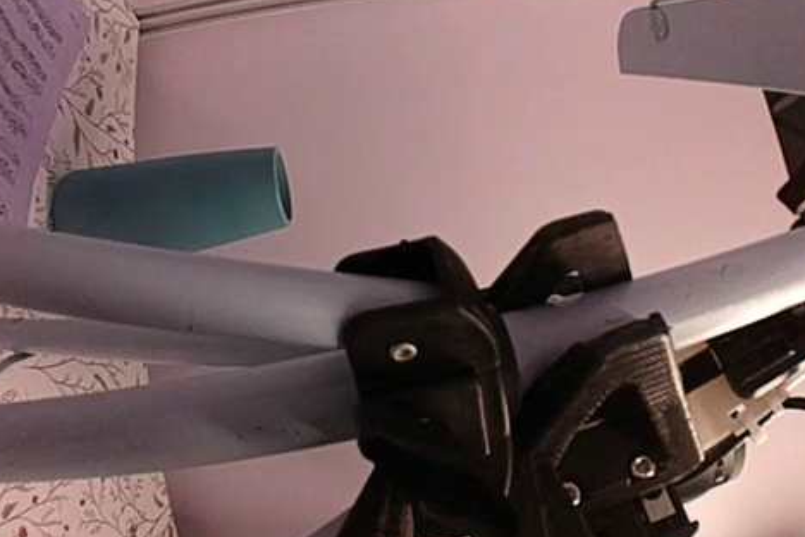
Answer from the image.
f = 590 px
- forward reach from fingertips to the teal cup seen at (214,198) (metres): 0.347
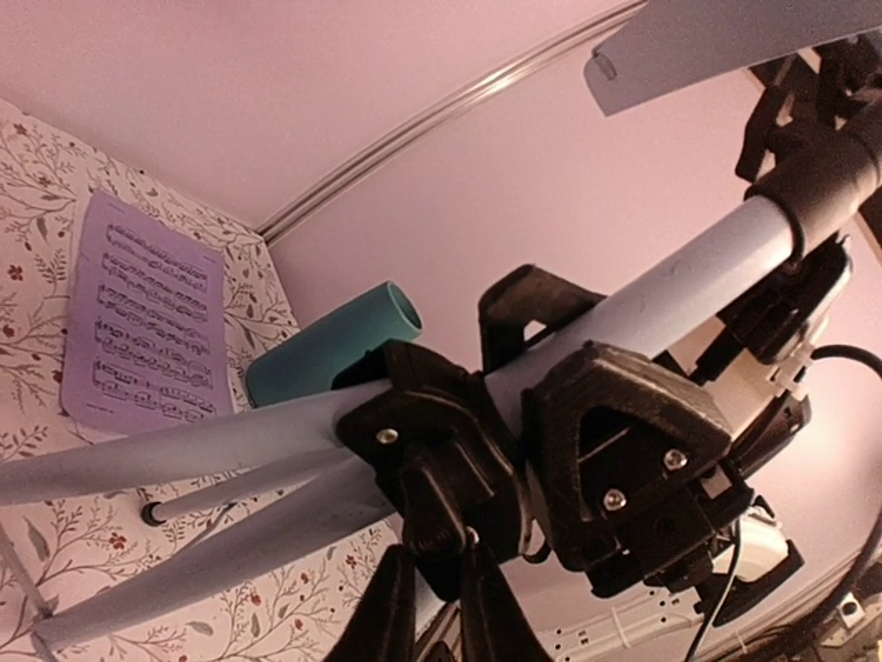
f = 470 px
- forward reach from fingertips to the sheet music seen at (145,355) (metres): 0.285
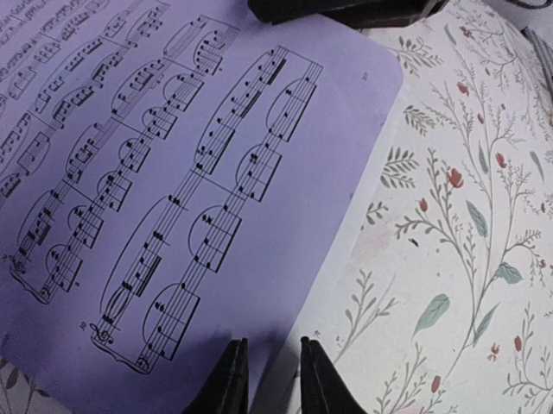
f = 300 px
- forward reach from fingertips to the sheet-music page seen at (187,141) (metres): 0.052
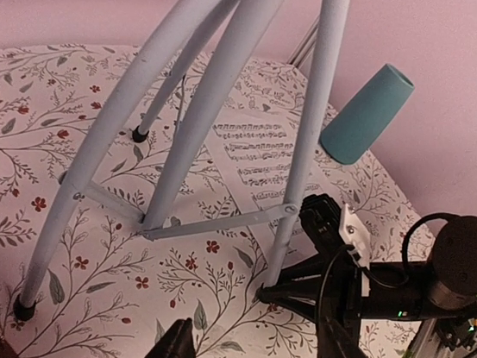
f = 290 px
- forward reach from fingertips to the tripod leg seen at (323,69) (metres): 0.098
